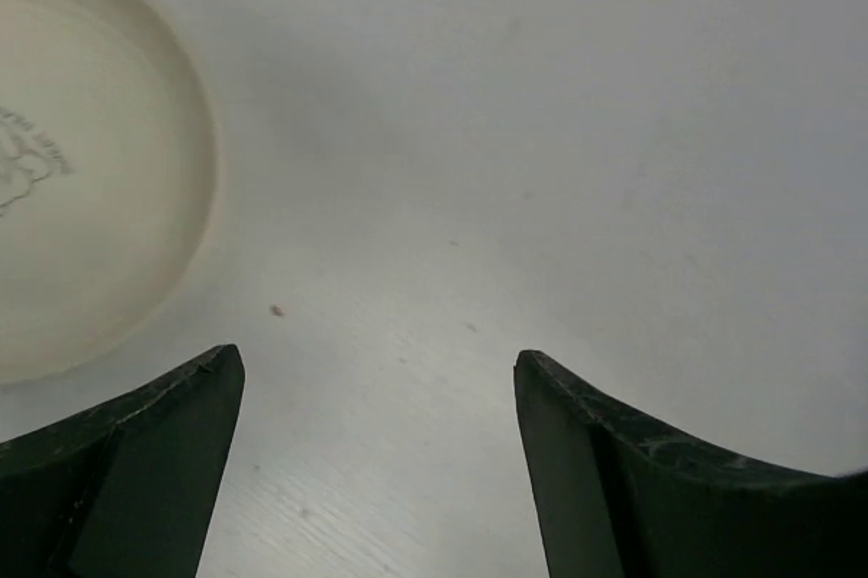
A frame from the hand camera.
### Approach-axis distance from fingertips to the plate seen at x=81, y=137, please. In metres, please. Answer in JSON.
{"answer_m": 0.147}

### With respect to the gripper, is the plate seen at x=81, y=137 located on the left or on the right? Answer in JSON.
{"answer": "left"}

